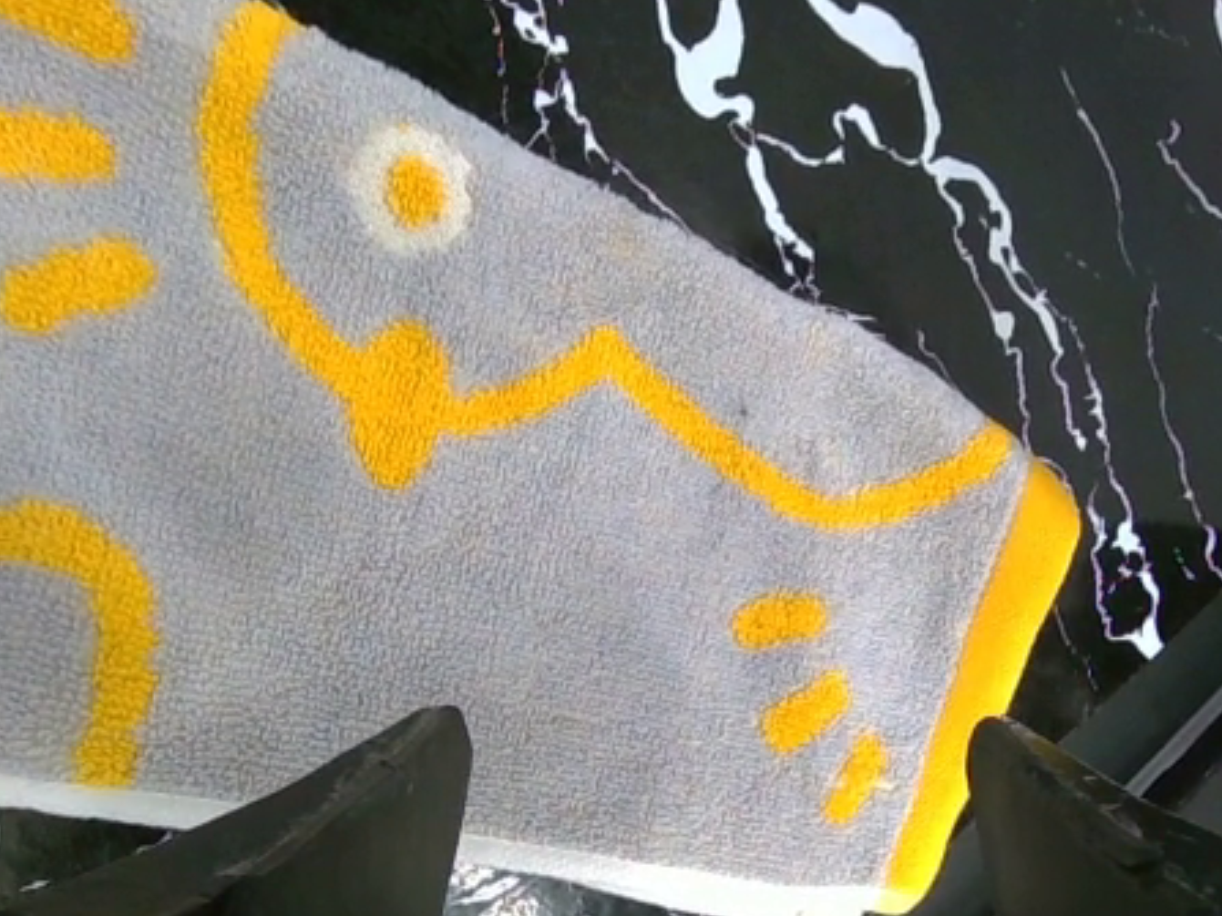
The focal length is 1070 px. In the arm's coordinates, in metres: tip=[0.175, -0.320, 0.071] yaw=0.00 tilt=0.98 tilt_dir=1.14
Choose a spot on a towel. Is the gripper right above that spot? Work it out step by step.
Towel: pixel (293, 414)
Going straight down, the gripper lands at: (564, 716)
Error right in the image ≈ -0.047 m
Error up in the image ≈ 0.050 m
Image right, in the arm's axes = (cos(yaw), sin(yaw)) = (cos(0.00), sin(0.00)) = (1.000, 0.000)
Image up, in the arm's axes = (-sin(yaw), cos(yaw)) = (0.000, 1.000)
Move = error right × image right + error up × image up = -0.047 × (1.000, 0.000) + 0.050 × (0.000, 1.000) = (-0.047, 0.050) m
Target = tip + move = (0.175, -0.320) + (-0.047, 0.050) = (0.128, -0.270) m
Length of the move = √((-0.047)² + 0.050²) = 0.069 m
Lined up (within 0.02 m)? 0.069 ≥ 0.02, so no
